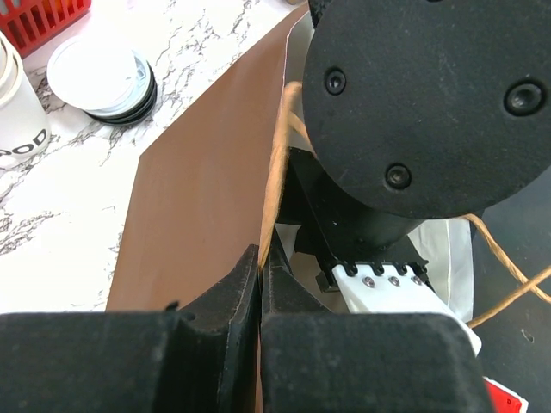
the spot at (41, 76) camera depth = 396 mm
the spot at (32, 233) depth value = 352 mm
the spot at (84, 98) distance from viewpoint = 360 mm
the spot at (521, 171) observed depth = 66 mm
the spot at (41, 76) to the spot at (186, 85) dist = 167 mm
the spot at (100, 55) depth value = 377 mm
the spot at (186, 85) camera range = 442 mm
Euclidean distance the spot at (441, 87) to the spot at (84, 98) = 390 mm
